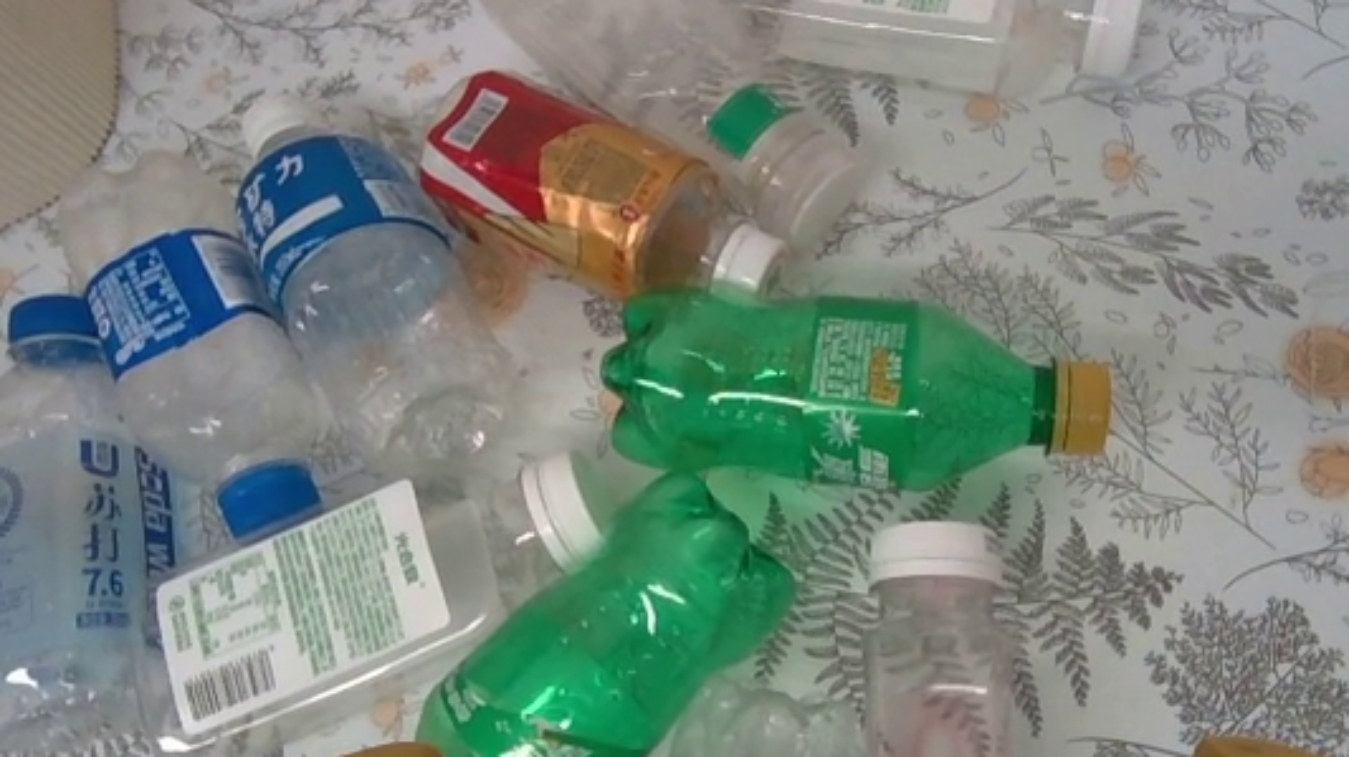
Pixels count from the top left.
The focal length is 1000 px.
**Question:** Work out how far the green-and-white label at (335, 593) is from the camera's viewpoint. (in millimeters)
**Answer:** Somewhere near 321 mm.

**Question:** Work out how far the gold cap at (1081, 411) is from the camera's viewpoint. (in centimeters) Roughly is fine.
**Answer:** Looks like 31 cm.

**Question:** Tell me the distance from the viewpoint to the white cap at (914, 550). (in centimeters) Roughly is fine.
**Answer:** The depth is 29 cm.

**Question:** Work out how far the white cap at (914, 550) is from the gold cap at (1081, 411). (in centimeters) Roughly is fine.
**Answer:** That's roughly 7 cm.

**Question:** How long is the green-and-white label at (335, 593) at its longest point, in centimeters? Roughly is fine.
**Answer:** I'd guess 9 cm.

